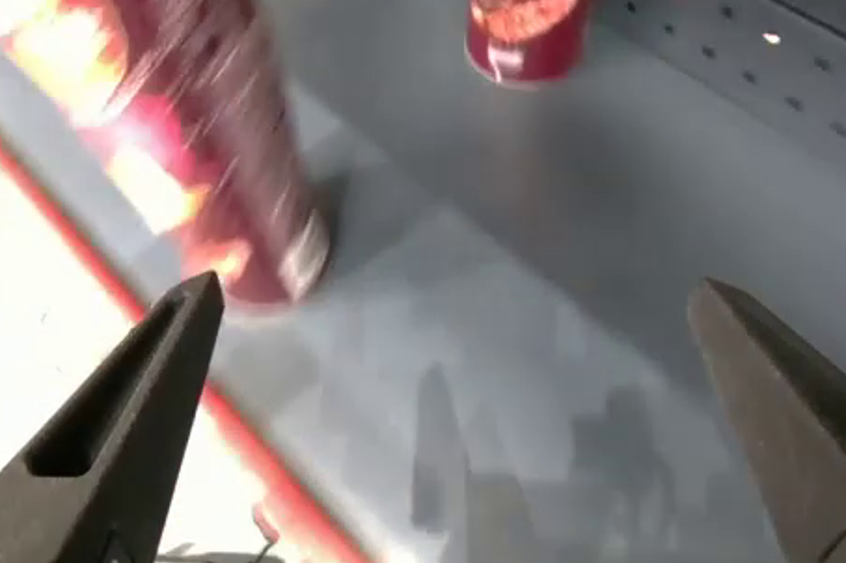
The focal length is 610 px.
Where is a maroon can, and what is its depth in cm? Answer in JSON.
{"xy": [528, 12], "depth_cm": 31.1}
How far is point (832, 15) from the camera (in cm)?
29.4
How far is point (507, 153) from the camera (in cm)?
33.8
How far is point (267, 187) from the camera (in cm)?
22.9
